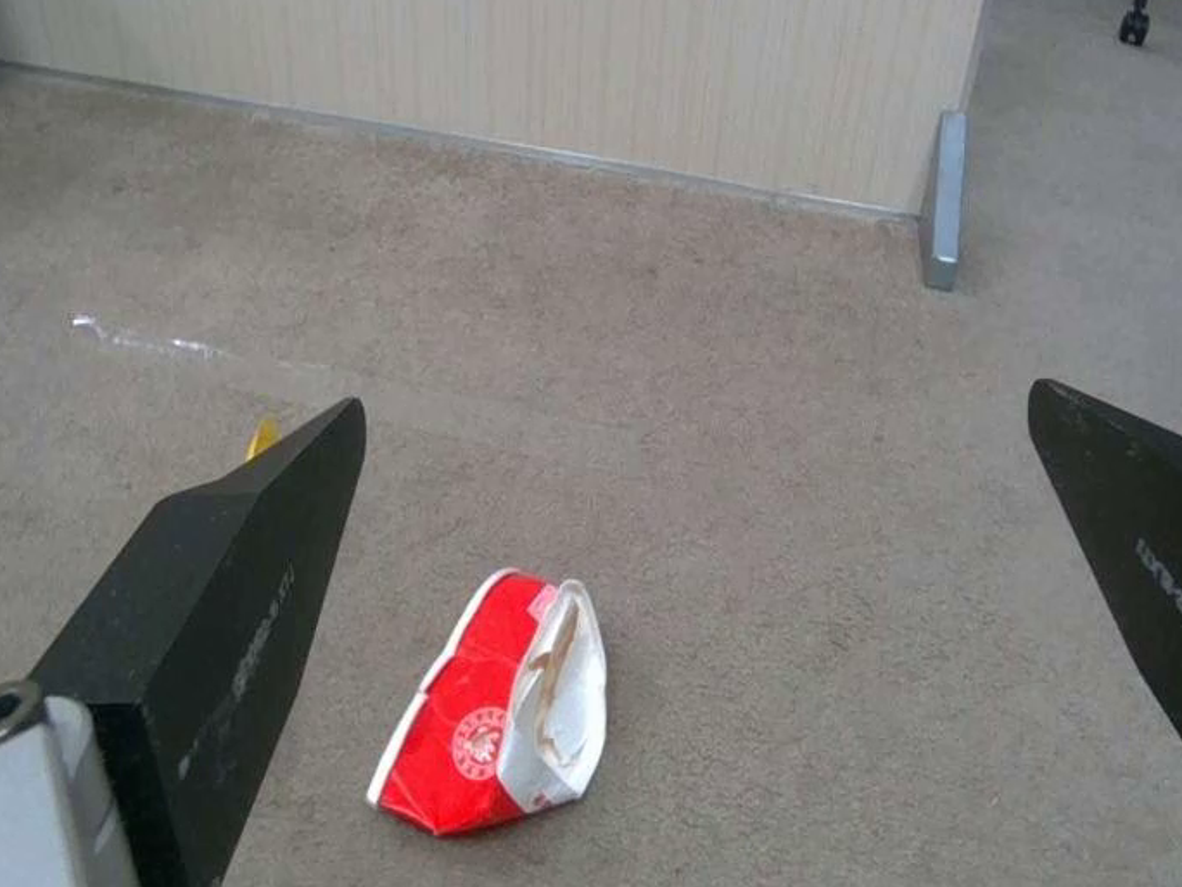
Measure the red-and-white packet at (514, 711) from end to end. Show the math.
True size ≈ 11.0 cm
Endpoints: (429, 669), (599, 754)
Apparent size = √((599 − 429)² + (754 − 669)²) = 190 px
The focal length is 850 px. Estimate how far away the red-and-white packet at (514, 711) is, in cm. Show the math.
Depth = focal length × true size ÷ apparent size = 850 × 11.0 ÷ 190 = 49.2 cm
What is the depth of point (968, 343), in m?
0.881
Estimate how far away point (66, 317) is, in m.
0.752
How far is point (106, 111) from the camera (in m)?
1.028
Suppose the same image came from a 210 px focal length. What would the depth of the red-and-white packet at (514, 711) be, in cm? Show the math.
Depth = focal length × true size ÷ apparent size = 210 × 11.0 ÷ 190 = 12.2 cm
